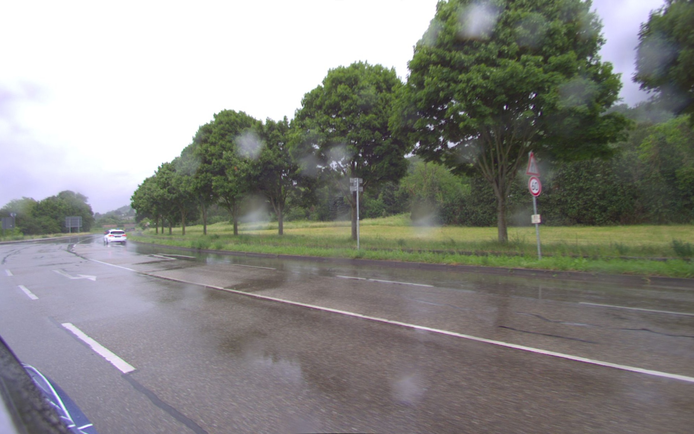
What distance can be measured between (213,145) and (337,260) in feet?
84.9

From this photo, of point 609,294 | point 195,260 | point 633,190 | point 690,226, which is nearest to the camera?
point 609,294

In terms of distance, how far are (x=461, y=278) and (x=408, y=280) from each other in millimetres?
2075

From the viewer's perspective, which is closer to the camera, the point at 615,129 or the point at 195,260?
the point at 615,129

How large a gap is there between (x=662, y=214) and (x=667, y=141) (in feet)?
25.4

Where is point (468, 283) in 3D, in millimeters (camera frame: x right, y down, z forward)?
(4015, 2085, 11429)

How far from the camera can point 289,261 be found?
1709 cm

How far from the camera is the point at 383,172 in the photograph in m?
19.9

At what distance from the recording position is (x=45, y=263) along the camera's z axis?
17198mm

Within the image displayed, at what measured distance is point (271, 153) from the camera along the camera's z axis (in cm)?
2733

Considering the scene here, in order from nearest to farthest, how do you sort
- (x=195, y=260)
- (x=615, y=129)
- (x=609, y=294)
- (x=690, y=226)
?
(x=609, y=294)
(x=615, y=129)
(x=195, y=260)
(x=690, y=226)

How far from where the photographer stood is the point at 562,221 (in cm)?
4000

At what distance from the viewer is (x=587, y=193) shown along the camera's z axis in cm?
3885

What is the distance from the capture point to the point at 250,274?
11480mm

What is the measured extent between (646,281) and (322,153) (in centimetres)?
1971

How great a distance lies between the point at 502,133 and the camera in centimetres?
1652

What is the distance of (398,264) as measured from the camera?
12.9 m

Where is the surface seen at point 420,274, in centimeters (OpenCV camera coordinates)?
(278, 199, 1263)

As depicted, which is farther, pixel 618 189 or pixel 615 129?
pixel 618 189

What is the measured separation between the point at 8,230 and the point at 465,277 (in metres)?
63.2

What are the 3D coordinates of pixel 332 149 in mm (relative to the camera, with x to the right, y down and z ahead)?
(-494, -3475, 19472)

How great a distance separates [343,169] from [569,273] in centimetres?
1370

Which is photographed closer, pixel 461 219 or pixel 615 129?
pixel 615 129
